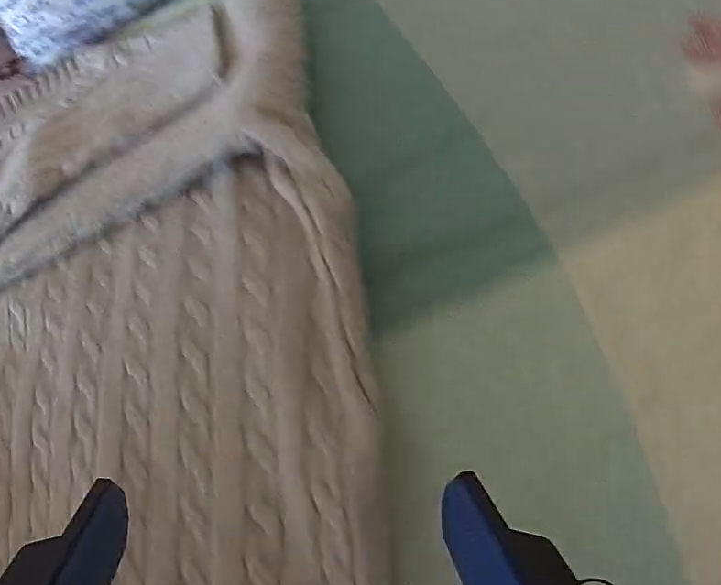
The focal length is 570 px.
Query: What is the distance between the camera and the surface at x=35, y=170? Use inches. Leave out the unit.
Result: 12.5
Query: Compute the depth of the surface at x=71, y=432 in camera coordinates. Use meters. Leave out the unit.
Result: 0.216
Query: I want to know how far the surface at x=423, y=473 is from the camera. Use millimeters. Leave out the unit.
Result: 169
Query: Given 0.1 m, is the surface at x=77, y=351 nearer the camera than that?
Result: no
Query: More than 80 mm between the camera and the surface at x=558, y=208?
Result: yes
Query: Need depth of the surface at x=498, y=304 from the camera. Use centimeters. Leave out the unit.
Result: 18.9
